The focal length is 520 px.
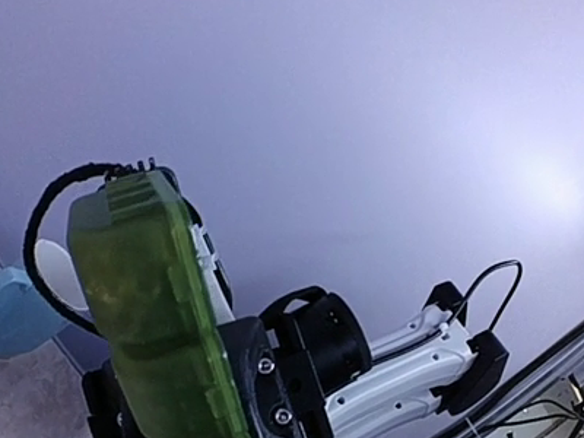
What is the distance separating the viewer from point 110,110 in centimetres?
62.2

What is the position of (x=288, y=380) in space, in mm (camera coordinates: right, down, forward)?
(-2, 69, 214)

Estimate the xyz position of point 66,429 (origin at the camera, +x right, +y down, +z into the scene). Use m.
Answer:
(-0.237, 0.218, 0.474)

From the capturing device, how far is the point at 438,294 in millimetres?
441

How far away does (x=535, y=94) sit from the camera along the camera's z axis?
652 mm

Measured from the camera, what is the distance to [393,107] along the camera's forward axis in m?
0.643

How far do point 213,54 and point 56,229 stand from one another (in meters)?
0.304

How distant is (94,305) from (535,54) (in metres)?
0.711

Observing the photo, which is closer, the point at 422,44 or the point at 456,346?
the point at 456,346

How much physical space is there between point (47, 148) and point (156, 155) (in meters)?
0.151

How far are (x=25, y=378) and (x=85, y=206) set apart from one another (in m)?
0.458

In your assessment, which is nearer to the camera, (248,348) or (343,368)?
(248,348)

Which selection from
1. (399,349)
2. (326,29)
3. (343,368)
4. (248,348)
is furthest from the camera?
(326,29)

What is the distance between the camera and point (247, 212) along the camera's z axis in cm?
64.8

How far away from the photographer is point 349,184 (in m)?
0.652

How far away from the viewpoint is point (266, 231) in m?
0.652

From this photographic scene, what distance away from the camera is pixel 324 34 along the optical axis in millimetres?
627

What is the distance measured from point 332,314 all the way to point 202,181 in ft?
1.226

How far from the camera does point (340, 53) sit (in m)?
0.631

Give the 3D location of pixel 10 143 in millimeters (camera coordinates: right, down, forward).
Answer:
(-375, -104, 617)

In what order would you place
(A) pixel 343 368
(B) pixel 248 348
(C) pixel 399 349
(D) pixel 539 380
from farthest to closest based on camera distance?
(D) pixel 539 380 > (C) pixel 399 349 > (A) pixel 343 368 > (B) pixel 248 348

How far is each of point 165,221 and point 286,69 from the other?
0.568m

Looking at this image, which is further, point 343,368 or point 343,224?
point 343,224
